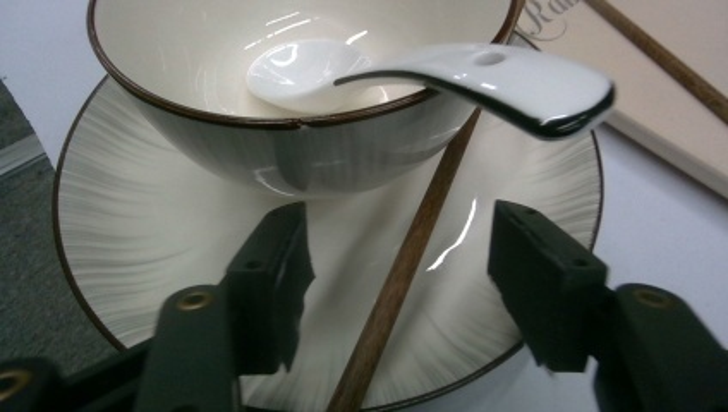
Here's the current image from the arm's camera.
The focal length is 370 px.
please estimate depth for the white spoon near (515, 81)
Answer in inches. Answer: 2.5 inches or so.
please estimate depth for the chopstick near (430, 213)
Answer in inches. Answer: 5.5 inches or so.
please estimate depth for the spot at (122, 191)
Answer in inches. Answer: 5.3 inches or so.
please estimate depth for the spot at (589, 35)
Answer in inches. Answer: 8.0 inches or so.
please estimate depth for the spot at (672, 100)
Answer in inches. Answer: 7.0 inches or so.
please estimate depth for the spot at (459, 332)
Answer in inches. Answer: 4.5 inches or so.
